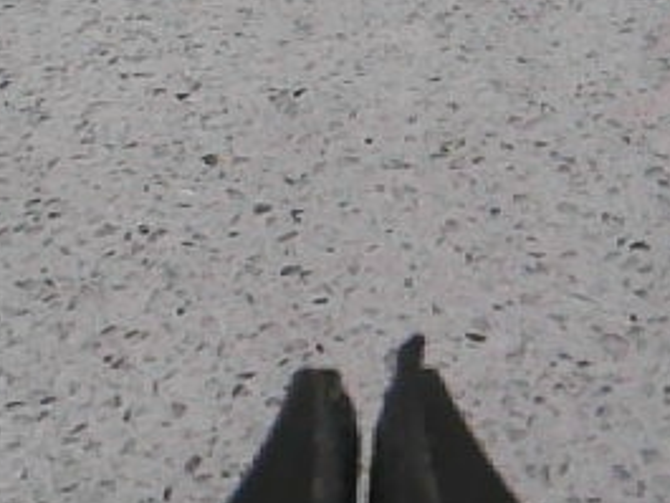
Along the viewing direction, how far away is the spot at pixel (147, 107) in centimetres? Return JSON.
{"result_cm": 24.1}
Estimate depth: the spot at pixel (21, 102). (in centimetres) Return JSON.
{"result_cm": 24.5}
Please tell me the depth of the spot at pixel (547, 26) as seen from the camera. (in centimetres) Return JSON.
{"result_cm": 25.4}
Does the spot at pixel (547, 44) lie farther from the camera than the spot at pixel (448, 256)? Return JSON.
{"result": true}
Guess how far the spot at pixel (130, 145) is from the lens. (in centimetres) Return JSON.
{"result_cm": 23.2}
Q: distance between the spot at pixel (448, 256) and the spot at pixel (21, 102) in centimetres? Return JSON.
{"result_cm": 9.5}
